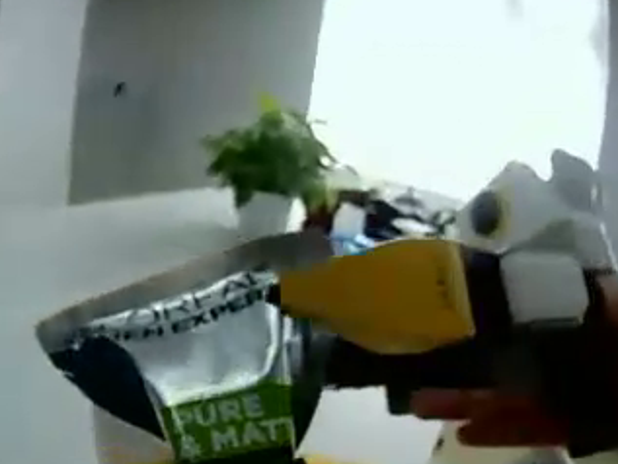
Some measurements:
- Pixel column 59, row 55 is it farther from camera than pixel column 427, row 459? Reply YES or NO.
- YES
- How much distance lies between pixel column 427, row 459 and pixel column 258, row 24, point to point? Roughly is fine.
- 9 ft
- how far past pixel column 38, row 80 is pixel column 158, row 133, depth-wise
Roughly is fine.
- 2 ft
- Farther one, pixel column 231, row 160 or pixel column 301, row 102?
- pixel column 301, row 102
- Tell me the distance from the viewpoint to pixel column 258, row 24. Roughly is fine.
- 8 ft
- Give me the direct distance from pixel column 38, row 80 to pixel column 301, row 102. Roughly is fine.
- 6 ft
